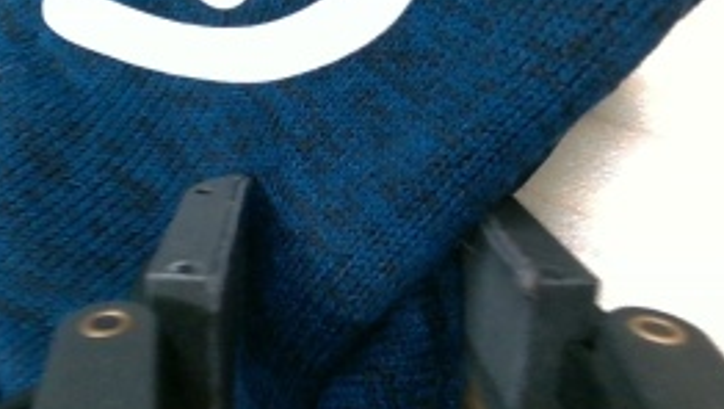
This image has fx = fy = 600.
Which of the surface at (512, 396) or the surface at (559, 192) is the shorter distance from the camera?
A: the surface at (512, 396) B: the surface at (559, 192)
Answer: A
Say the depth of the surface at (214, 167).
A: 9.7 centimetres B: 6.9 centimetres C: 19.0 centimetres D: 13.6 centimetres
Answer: A
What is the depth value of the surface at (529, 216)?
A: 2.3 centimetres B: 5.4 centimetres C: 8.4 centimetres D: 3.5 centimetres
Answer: C
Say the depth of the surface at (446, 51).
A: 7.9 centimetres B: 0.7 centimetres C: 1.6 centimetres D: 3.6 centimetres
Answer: A
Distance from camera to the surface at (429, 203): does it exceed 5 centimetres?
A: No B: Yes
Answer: B
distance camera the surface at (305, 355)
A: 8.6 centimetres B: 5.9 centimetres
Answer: A
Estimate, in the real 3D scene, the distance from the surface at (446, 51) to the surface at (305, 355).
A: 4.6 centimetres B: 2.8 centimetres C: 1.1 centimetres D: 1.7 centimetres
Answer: A
